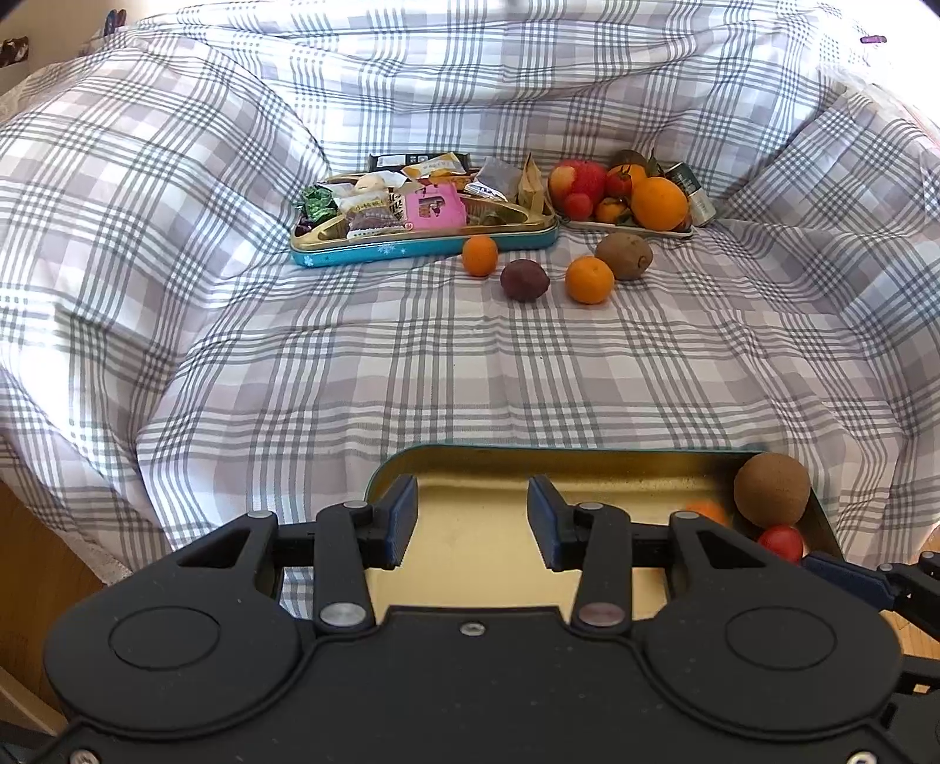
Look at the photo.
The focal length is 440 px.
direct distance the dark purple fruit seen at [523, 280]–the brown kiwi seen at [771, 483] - 25.9 centimetres
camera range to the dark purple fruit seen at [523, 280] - 37.3 centimetres
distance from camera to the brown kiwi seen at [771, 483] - 23.9 centimetres
